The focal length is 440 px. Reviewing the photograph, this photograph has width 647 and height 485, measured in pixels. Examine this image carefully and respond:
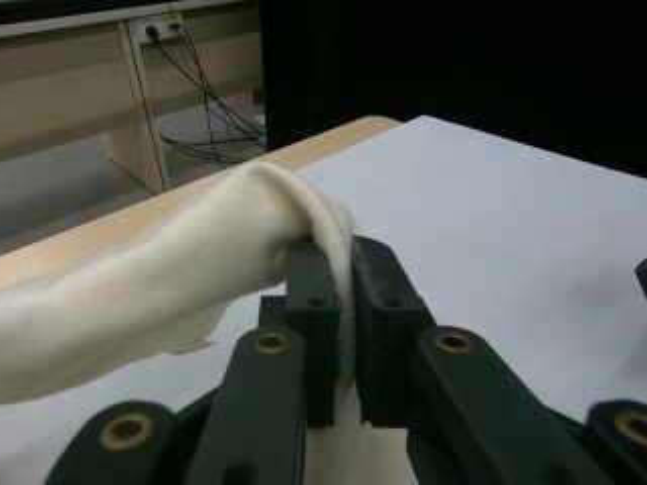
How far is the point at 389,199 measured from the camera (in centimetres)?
46.3

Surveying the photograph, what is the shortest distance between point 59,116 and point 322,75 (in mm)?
884

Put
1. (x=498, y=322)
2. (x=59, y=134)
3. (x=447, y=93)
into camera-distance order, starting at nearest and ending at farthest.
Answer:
(x=498, y=322) → (x=447, y=93) → (x=59, y=134)

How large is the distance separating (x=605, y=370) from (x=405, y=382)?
0.272 meters

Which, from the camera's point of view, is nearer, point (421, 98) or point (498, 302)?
point (498, 302)

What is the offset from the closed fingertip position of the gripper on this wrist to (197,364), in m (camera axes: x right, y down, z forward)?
(-0.088, 0.075, 0.174)

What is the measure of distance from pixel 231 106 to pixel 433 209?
7.559 ft

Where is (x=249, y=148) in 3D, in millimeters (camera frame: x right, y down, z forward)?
(-360, -457, 2110)

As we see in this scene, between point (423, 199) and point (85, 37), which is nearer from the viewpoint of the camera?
point (423, 199)

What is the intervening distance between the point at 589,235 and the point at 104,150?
2.275m

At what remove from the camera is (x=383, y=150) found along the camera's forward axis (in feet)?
1.843

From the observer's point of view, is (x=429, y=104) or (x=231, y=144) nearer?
(x=429, y=104)

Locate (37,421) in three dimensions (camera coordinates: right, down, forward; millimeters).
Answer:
(-171, 107, 250)

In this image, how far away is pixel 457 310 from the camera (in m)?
0.331

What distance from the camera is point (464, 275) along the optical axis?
0.365 m

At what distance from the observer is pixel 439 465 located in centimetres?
6.7

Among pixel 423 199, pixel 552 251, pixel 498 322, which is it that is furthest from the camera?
pixel 423 199

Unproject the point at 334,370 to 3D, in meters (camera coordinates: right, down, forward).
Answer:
(0.002, 0.023, 0.078)

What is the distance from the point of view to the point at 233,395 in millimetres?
58

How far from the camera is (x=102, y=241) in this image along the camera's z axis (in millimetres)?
437

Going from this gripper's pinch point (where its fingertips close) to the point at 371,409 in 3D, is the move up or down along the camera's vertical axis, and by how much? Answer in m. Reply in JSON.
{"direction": "down", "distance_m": 0.024}

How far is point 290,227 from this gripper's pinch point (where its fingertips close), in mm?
17

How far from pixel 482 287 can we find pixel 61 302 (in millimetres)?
315

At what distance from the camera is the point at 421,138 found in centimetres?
59.1

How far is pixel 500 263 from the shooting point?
0.378 metres

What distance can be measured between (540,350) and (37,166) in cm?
236.1

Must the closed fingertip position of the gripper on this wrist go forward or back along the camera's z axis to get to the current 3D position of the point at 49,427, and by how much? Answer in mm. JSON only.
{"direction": "forward", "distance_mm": 135}
